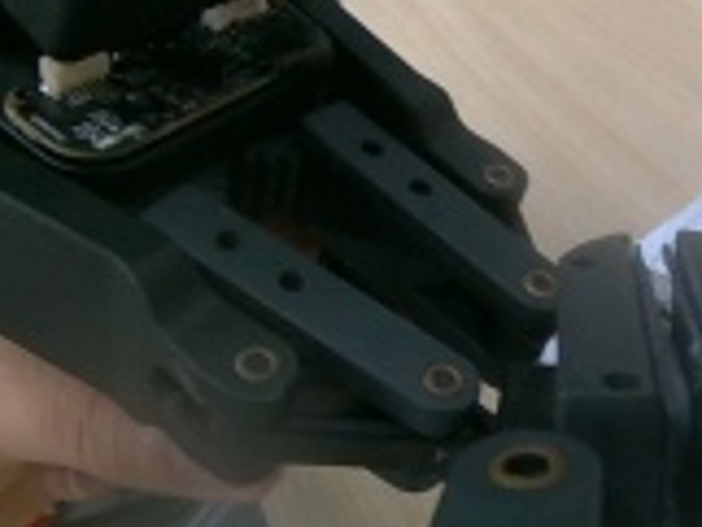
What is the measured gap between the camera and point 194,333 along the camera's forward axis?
10.8cm

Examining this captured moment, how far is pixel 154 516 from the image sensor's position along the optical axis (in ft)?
5.01

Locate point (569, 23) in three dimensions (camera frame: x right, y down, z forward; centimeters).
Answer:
(6.7, -7.4, 28.5)

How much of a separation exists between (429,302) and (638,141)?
13.4 centimetres

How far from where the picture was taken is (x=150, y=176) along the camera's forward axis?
129 millimetres

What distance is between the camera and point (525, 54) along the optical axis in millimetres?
294

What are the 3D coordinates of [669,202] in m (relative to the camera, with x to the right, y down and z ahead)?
(0.078, -0.015, 0.224)

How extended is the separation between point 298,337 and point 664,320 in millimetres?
40

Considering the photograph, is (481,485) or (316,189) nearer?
(481,485)

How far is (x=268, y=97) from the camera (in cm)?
13.9

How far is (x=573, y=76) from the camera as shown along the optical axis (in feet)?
0.89

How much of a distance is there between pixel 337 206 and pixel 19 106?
41mm

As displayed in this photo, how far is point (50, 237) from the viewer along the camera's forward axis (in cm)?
11.3

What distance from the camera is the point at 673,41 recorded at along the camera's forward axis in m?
0.25

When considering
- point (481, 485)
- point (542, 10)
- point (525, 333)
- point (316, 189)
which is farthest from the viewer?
point (542, 10)

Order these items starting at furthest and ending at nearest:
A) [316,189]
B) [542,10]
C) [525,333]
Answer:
[542,10], [316,189], [525,333]

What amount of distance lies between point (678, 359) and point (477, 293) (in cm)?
4.1

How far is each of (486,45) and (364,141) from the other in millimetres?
187

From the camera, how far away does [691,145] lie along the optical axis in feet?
0.74

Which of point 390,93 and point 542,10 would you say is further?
point 542,10

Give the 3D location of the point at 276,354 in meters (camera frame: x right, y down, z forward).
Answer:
(-0.007, 0.010, 0.107)

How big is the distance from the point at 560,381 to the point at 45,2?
77mm
